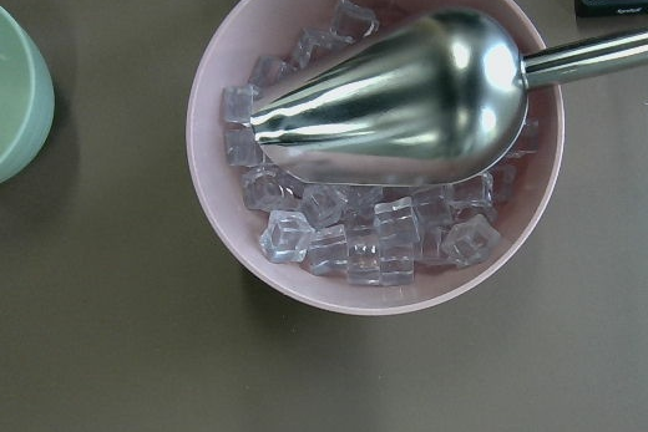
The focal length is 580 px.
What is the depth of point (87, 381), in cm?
39.9
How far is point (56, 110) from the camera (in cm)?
41.4
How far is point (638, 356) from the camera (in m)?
0.39
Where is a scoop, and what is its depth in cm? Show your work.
Pixel: (419, 105)
Opposite edges: (464, 9), (517, 135)
Apparent span = √((517 - 464)² + (135 - 9)²) = 137 px
Real span ≈ 7.0 cm
Depth = focal length × real span / apparent span = 580 × 7.0 / 137 = 29.6 cm
